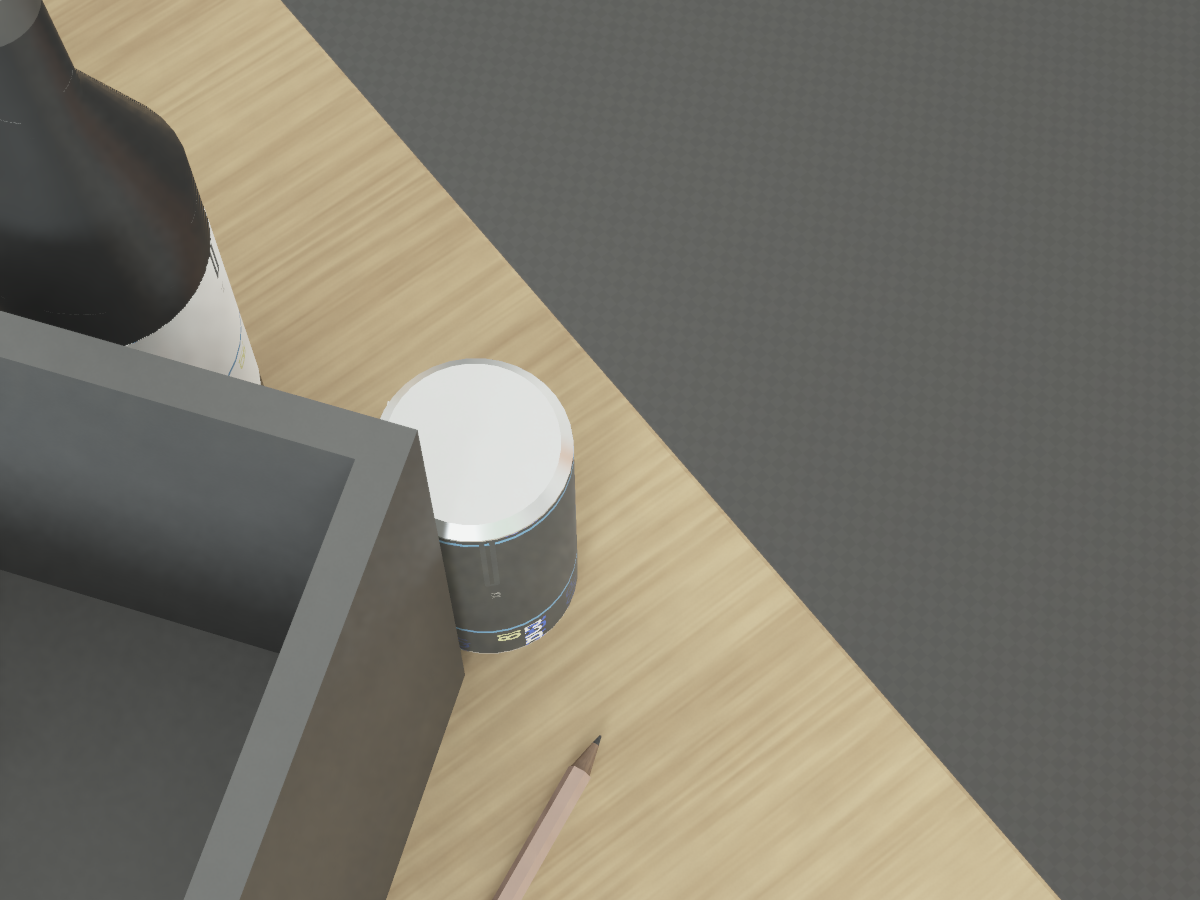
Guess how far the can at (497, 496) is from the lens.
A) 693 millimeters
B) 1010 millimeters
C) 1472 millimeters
A
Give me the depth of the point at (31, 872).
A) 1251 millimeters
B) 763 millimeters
B
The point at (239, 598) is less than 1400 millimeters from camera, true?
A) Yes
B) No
A
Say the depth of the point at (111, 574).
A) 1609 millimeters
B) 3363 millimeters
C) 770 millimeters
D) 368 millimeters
C
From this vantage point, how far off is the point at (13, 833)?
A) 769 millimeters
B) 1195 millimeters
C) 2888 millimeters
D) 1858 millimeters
A
